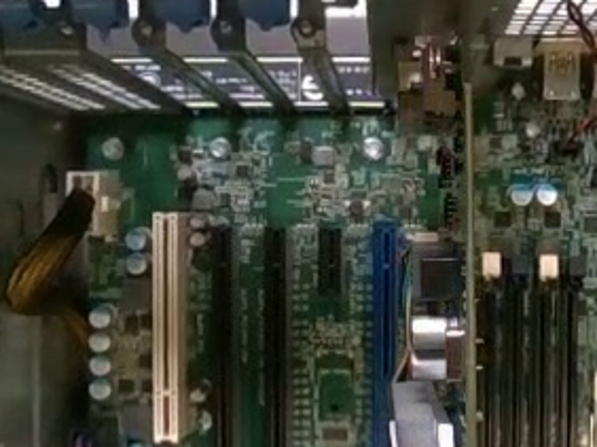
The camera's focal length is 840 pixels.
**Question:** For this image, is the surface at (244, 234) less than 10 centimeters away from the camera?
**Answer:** no

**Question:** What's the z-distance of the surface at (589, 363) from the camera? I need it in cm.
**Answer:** approx. 30.5 centimeters

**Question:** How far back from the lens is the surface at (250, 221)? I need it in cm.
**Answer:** approx. 32.3 centimeters

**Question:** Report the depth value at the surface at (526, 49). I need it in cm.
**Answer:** approx. 28.2 centimeters

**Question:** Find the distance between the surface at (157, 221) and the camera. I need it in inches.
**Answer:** approx. 12.4 inches

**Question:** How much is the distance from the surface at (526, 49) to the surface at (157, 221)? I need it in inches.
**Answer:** approx. 5.7 inches

